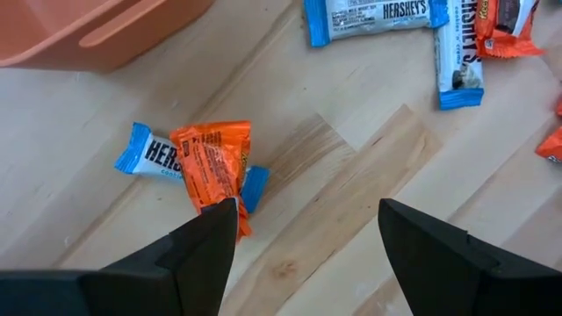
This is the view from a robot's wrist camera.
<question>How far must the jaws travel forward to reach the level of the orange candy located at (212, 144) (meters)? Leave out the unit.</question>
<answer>0.061</answer>
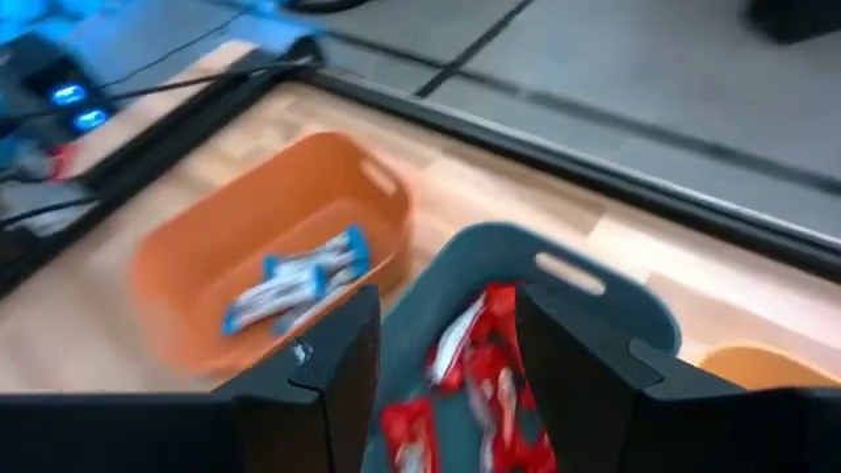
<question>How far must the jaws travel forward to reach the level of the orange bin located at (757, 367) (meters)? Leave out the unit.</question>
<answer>0.086</answer>
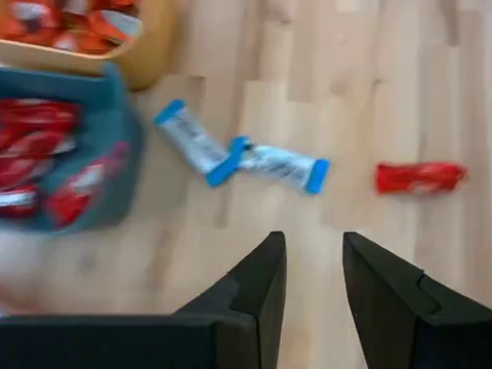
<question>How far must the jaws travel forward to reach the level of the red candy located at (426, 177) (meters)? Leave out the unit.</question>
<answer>0.191</answer>
